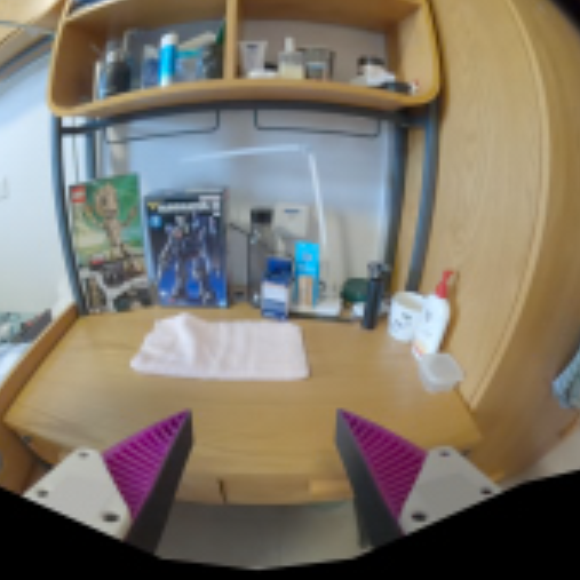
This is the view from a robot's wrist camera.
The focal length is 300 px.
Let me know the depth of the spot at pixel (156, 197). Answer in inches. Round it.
Roughly 25 in.
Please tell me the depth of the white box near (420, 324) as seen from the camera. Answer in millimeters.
Roughly 607 mm.
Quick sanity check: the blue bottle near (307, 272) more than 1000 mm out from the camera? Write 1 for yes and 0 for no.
0
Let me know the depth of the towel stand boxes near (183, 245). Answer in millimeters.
Roughly 688 mm.
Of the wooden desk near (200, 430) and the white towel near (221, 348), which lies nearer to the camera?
The wooden desk.
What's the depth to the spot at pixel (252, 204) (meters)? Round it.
Roughly 0.83 m.
